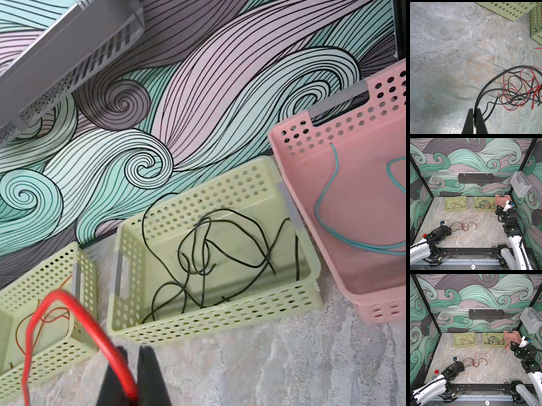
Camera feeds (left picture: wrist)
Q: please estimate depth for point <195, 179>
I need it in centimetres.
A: 68.0 centimetres
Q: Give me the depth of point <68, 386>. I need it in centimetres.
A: 48.9 centimetres
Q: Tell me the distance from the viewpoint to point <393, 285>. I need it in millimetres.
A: 396 millimetres
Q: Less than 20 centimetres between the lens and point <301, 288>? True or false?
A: False
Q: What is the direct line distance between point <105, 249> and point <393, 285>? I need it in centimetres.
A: 50.9 centimetres
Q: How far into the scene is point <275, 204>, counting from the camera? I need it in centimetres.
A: 53.2 centimetres
